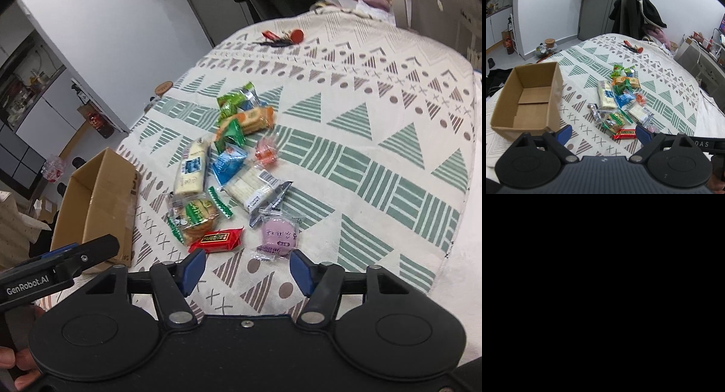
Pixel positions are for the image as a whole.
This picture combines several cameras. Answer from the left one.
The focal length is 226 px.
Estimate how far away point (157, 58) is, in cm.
125.3
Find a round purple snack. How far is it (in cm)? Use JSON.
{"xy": [279, 236], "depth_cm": 22.4}
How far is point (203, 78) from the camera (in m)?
0.523
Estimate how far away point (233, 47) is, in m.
0.559
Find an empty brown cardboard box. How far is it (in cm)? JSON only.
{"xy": [97, 205], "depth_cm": 29.0}
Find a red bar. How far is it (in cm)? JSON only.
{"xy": [218, 240], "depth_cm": 25.5}
